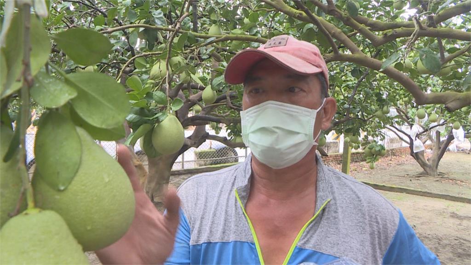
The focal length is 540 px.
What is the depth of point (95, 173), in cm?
64.8
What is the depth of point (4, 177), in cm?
63.3
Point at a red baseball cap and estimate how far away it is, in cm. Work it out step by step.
Location: (280, 55)
Endpoints: (228, 64), (320, 54)
Span in pixels = sqrt((320 - 228)^2 + (64 - 54)^2) = 93 px
Real span ≈ 20.2 cm
Depth = focal length * real span / span in pixels = 540 * 20.2 / 93 = 117.3 cm
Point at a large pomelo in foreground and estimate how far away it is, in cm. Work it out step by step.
Location: (92, 198)
Endpoints: (77, 128), (105, 246)
Span in pixels = sqrt((105 - 77)^2 + (246 - 128)^2) = 121 px
Real span ≈ 14.6 cm
Depth = focal length * real span / span in pixels = 540 * 14.6 / 121 = 65.2 cm
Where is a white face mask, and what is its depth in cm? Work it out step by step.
Location: (278, 132)
Endpoints: (242, 130), (319, 133)
Span in pixels = sqrt((319 - 242)^2 + (133 - 130)^2) = 77 px
Real span ≈ 17.1 cm
Depth = focal length * real span / span in pixels = 540 * 17.1 / 77 = 119.9 cm
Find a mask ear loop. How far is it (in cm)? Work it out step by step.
Location: (319, 130)
Endpoints: (315, 145), (324, 98)
Span in pixels = sqrt((324 - 315)^2 + (145 - 98)^2) = 48 px
Real span ≈ 10.7 cm
Depth = focal length * real span / span in pixels = 540 * 10.7 / 48 = 120.4 cm
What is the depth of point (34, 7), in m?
0.612
